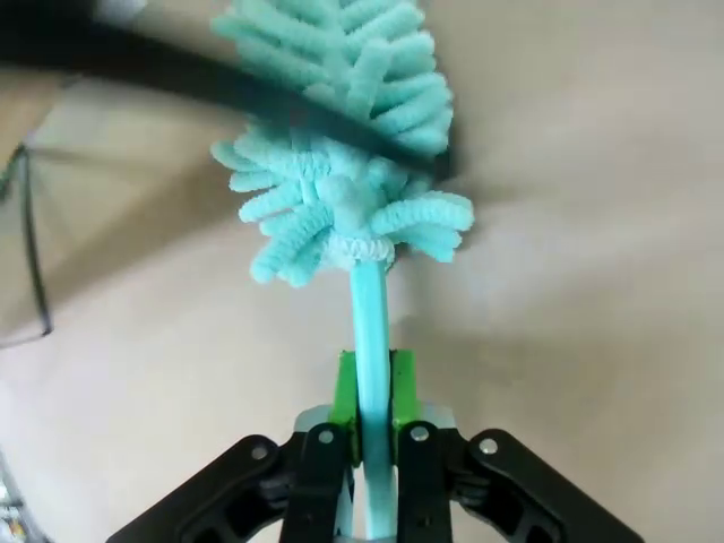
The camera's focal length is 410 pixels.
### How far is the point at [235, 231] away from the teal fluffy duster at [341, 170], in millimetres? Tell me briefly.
Approximately 112 millimeters.

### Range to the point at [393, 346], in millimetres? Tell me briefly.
Close to 179 millimeters.

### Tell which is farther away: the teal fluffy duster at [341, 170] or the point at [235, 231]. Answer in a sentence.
That would be the point at [235, 231].

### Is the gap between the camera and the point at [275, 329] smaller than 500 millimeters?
yep

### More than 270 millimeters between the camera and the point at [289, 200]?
nope

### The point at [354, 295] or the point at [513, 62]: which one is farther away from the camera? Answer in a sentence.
I think the point at [513, 62].

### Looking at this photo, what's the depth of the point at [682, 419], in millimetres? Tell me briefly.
Estimated at 130 millimeters.

